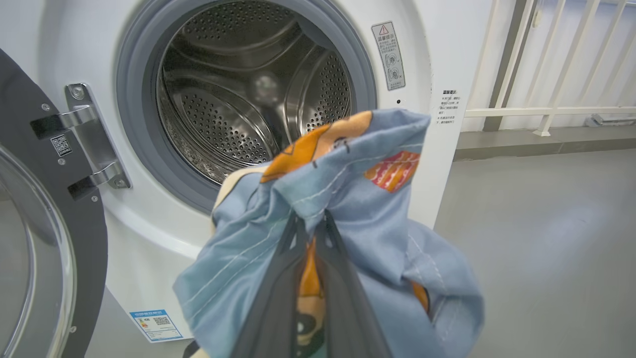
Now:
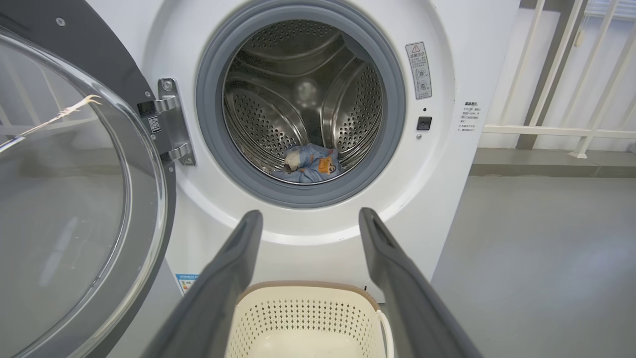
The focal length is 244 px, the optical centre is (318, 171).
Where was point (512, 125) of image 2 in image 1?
[478, 108]
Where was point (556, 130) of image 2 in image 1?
[520, 110]
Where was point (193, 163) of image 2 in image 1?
[126, 185]
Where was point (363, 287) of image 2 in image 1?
hidden
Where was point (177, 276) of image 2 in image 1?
[132, 315]
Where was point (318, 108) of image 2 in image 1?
[280, 104]
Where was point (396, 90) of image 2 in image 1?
[364, 80]
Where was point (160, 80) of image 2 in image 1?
[67, 87]
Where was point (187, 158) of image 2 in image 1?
[118, 181]
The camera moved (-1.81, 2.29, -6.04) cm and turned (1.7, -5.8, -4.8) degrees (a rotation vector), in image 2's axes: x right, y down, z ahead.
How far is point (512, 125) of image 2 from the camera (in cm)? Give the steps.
Same point in image 1: (478, 108)
Lens distortion: small
Without the rotation = (478, 108) rotated by (-1.7, 5.8, 4.8) degrees = (520, 127)
Parallax in x = 520 - 512 = 8 px, too small to triangulate
Depth ~ 132.2 cm
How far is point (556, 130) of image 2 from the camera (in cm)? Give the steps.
Same point in image 1: (520, 110)
Lens distortion: too large to triangulate
Depth ~ 132.9 cm
